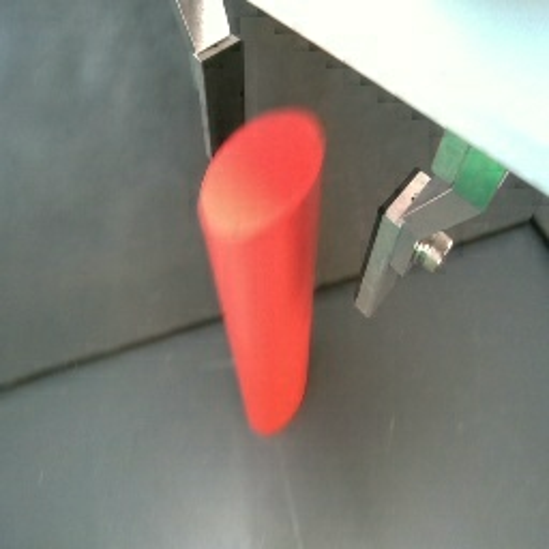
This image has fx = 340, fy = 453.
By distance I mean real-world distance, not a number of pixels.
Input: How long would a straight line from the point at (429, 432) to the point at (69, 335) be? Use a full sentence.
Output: A string stretched from the point at (429, 432) to the point at (69, 335) would measure 258 millimeters.
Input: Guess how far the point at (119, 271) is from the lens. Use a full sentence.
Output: The point at (119, 271) lies at roughly 243 millimeters from the camera.
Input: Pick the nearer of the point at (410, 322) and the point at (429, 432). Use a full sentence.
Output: In the comparison between the point at (410, 322) and the point at (429, 432), the closer to the camera is the point at (429, 432).
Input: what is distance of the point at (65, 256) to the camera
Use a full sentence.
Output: The z-distance from the camera to the point at (65, 256) is 236 millimeters.
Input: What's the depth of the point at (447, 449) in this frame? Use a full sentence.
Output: From where the picture was taken, the point at (447, 449) is about 214 millimeters away.
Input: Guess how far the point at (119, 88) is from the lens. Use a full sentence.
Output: The point at (119, 88) sits 225 millimeters from the camera.
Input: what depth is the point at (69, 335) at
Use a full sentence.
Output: The picture puts the point at (69, 335) at a depth of 245 millimeters.
